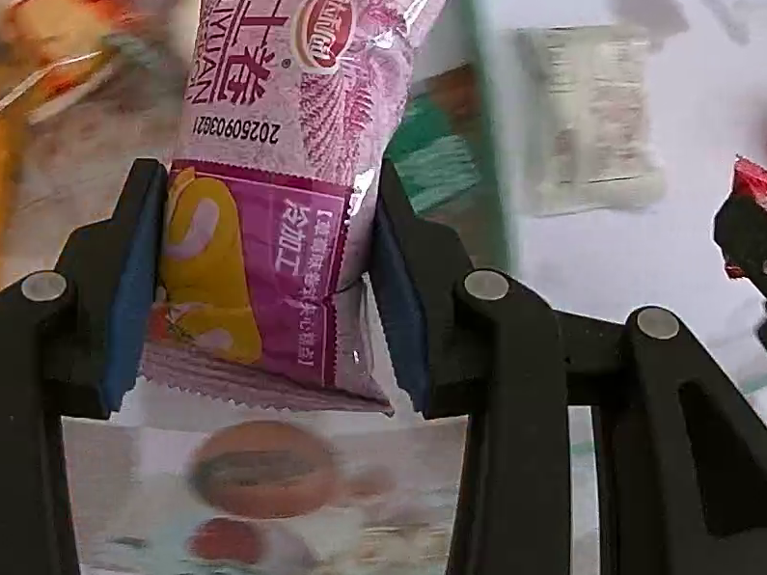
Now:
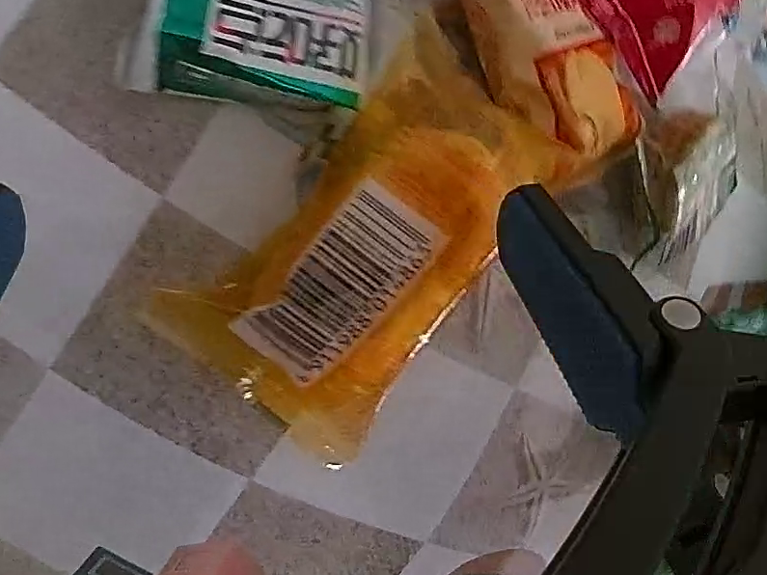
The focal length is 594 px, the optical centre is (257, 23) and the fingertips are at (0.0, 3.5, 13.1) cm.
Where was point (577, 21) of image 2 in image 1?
out of view
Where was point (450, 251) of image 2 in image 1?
out of view
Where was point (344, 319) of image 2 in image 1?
out of view
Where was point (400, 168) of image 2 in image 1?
out of view
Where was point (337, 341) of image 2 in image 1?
out of view
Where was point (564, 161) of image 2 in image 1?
[49, 73]
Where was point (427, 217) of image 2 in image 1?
out of view
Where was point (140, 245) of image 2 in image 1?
out of view
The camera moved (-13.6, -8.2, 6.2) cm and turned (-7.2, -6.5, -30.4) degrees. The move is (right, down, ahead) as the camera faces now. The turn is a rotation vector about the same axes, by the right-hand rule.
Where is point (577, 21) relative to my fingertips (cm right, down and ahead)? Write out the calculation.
Match in image 1: out of view, so can't triangulate
Depth by eye ≈ 16.6 cm
Right of the camera ≈ 10.0 cm
Down from the camera ≈ 0.0 cm
From the fingertips = (right, down, depth) - fingertips = (10.0, 0.0, 16.6) - (0.0, 3.5, 13.1) = (10.0, -3.5, 3.5) cm
Between the fingers? no
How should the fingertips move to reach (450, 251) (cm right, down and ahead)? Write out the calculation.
Match in image 1: out of view, so can't triangulate
Depth by eye ≈ 12.3 cm
Right of the camera ≈ 4.4 cm
Down from the camera ≈ 5.2 cm
From the fingertips = (right, down, depth) - fingertips = (4.4, 5.2, 12.3) - (0.0, 3.5, 13.1) = (4.4, 1.7, -0.8) cm
Between the fingers? maybe
